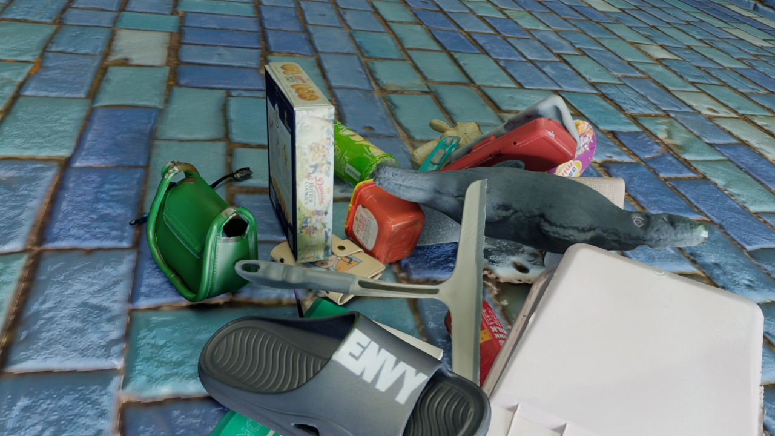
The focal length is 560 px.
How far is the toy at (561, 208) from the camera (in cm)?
64.2
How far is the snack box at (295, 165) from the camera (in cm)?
65.0
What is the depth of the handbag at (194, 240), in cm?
58.8
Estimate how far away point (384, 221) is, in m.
0.642
